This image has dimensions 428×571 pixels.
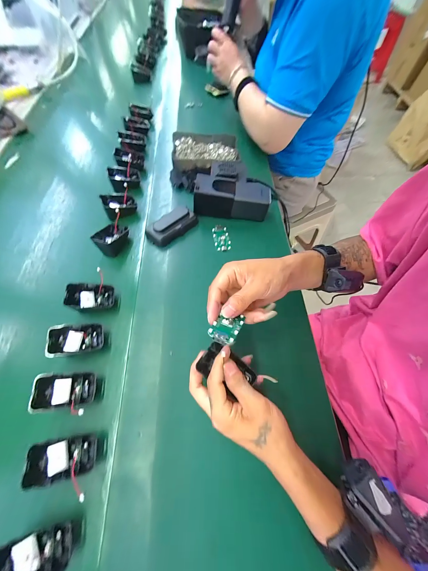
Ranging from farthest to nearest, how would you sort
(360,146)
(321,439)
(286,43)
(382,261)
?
(360,146) → (286,43) → (382,261) → (321,439)

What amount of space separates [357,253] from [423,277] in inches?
4.02

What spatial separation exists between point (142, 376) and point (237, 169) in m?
0.459

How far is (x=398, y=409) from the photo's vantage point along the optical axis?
11.83 inches

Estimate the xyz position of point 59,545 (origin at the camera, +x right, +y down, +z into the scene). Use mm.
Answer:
(-167, 281, 200)

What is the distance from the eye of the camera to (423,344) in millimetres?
248

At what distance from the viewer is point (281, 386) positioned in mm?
320

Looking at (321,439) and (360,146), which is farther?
(360,146)

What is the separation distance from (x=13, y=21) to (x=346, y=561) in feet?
5.853

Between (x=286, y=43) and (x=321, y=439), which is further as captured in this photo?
(x=286, y=43)

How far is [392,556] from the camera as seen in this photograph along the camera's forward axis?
179 millimetres

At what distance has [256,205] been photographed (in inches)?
17.10

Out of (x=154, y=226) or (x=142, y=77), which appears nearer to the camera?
(x=154, y=226)

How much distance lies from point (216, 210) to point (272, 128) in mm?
263

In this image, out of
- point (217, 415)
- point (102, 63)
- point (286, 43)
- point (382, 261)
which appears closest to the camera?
point (217, 415)

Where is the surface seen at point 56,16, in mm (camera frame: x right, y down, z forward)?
(-549, -927, 810)

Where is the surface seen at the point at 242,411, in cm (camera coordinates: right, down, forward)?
(3.1, 14.0, 21.5)

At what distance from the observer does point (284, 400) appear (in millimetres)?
307

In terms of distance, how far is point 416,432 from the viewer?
28.1 cm

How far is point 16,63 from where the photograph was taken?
88.4 cm

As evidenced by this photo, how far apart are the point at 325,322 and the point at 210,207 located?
1.153 ft

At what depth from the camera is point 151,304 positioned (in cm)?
37.4

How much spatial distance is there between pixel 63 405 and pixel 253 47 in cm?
97.7
